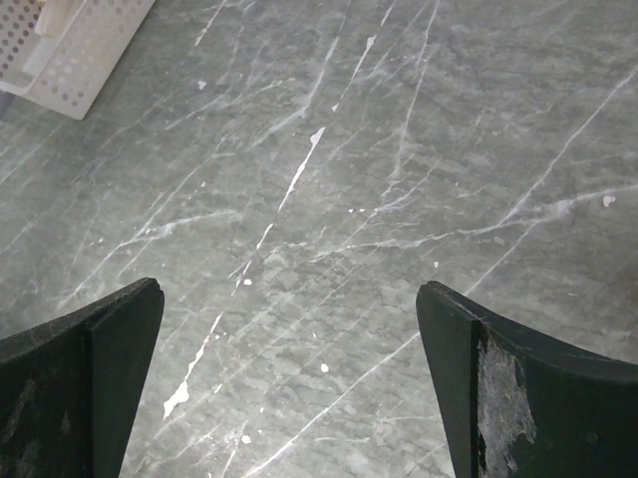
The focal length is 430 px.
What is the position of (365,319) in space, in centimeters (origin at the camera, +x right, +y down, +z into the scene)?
(4.0, 7.0, 37.7)

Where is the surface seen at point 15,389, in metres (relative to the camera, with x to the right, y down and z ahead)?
(-0.053, 0.026, 0.073)

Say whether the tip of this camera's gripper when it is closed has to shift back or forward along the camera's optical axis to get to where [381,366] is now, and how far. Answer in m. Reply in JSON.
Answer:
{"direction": "forward", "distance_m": 0.213}

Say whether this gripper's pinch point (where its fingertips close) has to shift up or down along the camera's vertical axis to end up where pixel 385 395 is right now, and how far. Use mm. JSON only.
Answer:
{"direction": "down", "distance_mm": 110}

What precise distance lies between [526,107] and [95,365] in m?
0.400

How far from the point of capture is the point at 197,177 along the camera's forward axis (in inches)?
18.88

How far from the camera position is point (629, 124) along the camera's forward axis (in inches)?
14.03

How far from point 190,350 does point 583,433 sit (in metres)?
0.403

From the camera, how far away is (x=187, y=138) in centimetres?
50.1

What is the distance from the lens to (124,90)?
561 millimetres

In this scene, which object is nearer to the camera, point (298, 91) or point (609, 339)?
point (609, 339)

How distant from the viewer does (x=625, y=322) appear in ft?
1.044

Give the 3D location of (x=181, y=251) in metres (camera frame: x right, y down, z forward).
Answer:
(-0.147, 0.013, 0.457)

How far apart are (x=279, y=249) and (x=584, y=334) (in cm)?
26.2

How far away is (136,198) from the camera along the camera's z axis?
0.499 metres

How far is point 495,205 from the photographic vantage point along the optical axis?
0.371 metres

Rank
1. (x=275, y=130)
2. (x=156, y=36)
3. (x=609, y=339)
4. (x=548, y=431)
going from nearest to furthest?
(x=548, y=431) < (x=609, y=339) < (x=275, y=130) < (x=156, y=36)

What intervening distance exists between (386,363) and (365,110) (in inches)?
9.68

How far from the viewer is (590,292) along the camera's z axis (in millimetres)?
331

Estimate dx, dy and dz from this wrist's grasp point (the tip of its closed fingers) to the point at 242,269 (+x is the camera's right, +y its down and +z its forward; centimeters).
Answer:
(-6.6, 1.2, 28.0)

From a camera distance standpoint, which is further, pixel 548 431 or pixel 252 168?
pixel 252 168

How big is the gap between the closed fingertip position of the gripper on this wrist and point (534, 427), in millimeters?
89

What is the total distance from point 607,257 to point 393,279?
16.3 cm

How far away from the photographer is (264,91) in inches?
19.09

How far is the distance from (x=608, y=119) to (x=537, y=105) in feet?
0.182

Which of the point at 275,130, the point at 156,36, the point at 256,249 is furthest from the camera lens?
the point at 156,36

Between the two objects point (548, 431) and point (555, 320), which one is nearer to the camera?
point (548, 431)
